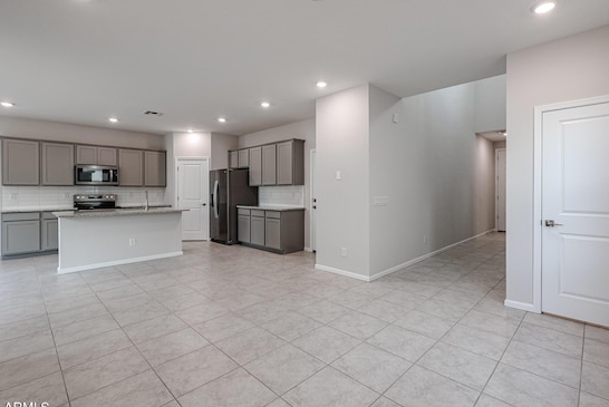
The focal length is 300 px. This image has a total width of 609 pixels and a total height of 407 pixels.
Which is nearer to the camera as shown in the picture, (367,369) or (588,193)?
(367,369)

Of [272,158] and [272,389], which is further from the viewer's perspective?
[272,158]

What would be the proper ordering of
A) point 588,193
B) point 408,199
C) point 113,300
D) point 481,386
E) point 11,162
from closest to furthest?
point 481,386, point 588,193, point 113,300, point 408,199, point 11,162

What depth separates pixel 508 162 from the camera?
122 inches

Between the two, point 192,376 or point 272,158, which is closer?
point 192,376

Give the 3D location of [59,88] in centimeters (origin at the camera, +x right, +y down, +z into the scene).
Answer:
(-349, -166, 457)

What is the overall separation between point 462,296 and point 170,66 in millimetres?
4437

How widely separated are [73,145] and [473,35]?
762cm

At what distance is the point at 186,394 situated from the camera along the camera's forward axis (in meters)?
2.00

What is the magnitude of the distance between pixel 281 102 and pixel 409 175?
248 cm

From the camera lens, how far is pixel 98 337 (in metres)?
2.82

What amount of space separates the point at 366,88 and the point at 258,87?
1.56 meters

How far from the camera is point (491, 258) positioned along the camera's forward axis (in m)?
5.33

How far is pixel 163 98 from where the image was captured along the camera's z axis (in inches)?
197

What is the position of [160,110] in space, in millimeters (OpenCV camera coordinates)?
(-2647, -1729, 5775)

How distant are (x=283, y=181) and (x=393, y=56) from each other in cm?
370

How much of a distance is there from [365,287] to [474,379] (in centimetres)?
197

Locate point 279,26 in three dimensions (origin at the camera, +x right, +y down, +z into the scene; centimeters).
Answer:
(-22, -161, 271)

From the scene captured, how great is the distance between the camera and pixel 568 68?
106 inches

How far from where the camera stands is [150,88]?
454cm

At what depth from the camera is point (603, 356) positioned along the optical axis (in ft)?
7.22

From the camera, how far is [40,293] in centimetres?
403

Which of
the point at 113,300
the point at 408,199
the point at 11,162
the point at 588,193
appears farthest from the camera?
the point at 11,162
